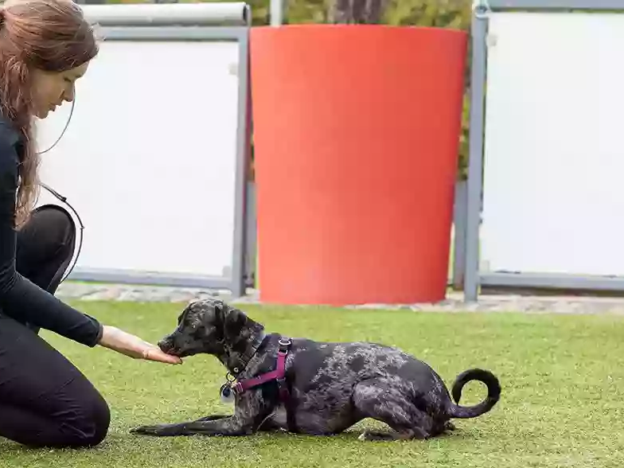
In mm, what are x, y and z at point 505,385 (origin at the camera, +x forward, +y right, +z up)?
(6320, 765, -598)

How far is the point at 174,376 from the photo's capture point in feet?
21.2

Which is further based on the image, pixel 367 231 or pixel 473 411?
pixel 367 231

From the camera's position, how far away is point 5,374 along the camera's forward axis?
4636mm

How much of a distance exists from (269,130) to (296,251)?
73 cm

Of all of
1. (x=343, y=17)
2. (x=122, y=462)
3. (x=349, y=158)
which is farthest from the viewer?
(x=343, y=17)

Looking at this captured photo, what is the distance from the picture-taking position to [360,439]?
16.3 feet

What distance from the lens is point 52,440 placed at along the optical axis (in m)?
4.77

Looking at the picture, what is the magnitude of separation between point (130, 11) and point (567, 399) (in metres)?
4.88

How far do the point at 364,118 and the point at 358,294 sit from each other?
3.40 feet

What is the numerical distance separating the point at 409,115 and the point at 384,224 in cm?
65

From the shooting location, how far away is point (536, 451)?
190 inches

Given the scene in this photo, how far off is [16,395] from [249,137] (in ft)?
17.3

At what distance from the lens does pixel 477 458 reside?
466 centimetres

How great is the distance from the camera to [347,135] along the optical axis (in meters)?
9.21

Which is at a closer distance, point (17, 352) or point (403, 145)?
point (17, 352)

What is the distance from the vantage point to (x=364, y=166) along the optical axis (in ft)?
30.3

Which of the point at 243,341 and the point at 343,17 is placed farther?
the point at 343,17

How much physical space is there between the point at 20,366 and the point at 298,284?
15.9ft

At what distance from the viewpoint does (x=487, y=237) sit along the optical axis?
9.67 meters

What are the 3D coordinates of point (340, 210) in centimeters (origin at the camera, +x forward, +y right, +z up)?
(928, 16, 14)

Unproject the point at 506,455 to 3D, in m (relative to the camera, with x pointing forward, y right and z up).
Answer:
(4.72, 0.57, -0.65)

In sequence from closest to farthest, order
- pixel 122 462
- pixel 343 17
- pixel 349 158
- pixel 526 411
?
pixel 122 462 < pixel 526 411 < pixel 349 158 < pixel 343 17
